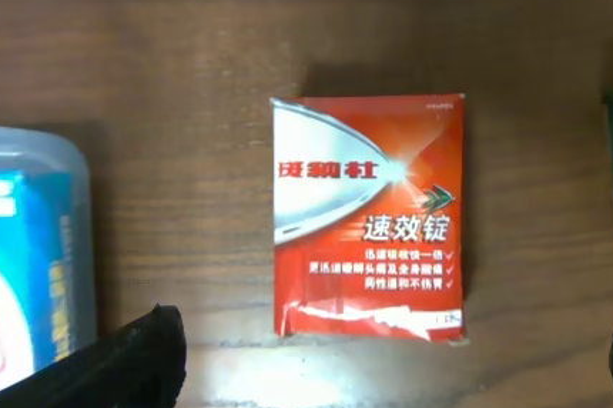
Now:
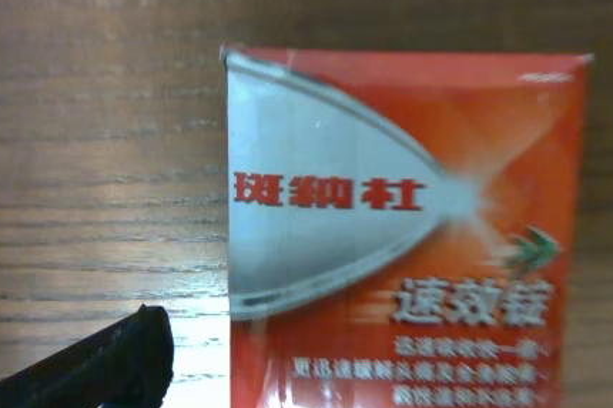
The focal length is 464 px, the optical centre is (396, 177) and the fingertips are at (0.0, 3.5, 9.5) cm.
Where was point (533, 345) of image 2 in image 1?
[440, 252]
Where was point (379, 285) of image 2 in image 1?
[354, 220]
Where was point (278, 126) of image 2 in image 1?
[301, 136]
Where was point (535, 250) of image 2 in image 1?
[438, 198]
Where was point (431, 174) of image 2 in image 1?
[381, 158]
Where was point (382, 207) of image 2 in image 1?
[356, 176]
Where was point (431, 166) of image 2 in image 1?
[380, 154]
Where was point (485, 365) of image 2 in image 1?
[414, 264]
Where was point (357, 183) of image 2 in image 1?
[342, 164]
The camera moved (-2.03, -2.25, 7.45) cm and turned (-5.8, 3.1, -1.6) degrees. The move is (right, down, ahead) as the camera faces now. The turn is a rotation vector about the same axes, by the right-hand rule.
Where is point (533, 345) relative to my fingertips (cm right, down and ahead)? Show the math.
In image 1: (440, 252)
Lens distortion: small
With the camera's turn undone = (440, 252) rotated by (5.8, -3.1, 1.6) degrees = (413, 205)
Parallax in y = 205 - 345 = -140 px
Pixels from centre = 205 - 177 = 28 px
Depth = (focal length * move down - pixels from centre * move ahead) / parallax = (464 * (-2.25) - 28 * 7.45) / (-140) = (-1044 - 208.6) / (-140) = -1252.6 / (-140) = 8.9 cm
Right of the camera = (x - centre x) * depth / focal length = (533 - 396) * 8.9 / 464 = 2.6 cm
Down from the camera = (y - centre y) * depth / focal length = (345 - 177) * 8.9 / 464 = 3.2 cm
From the fingertips = (right, down, depth) - fingertips = (2.6, 3.2, 8.9) - (0.0, 3.5, 9.5) = (2.6, -0.3, -0.6) cm
Between the fingers? maybe
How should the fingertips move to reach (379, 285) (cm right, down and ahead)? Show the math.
In image 1: (354, 220)
Lens distortion: small
With the camera's turn undone = (354, 220) rotated by (5.8, -3.1, 1.6) degrees = (328, 171)
Parallax in y = 171 - 285 = -114 px
Pixels from centre = 171 - 177 = -6 px
Depth = (focal length * move down - pixels from centre * move ahead) / parallax = (464 * (-2.25) - (-6) * 7.45) / (-114) = (-1044 - (-44.7)) / (-114) = -999.3 / (-114) = 8.8 cm
Right of the camera = (x - centre x) * depth / focal length = (379 - 396) * 8.8 / 464 = -0.3 cm
Down from the camera = (y - centre y) * depth / focal length = (285 - 177) * 8.8 / 464 = 2.0 cm
From the fingertips = (right, down, depth) - fingertips = (-0.3, 2.0, 8.8) - (0.0, 3.5, 9.5) = (-0.3, -1.5, -0.7) cm
Between the fingers? maybe
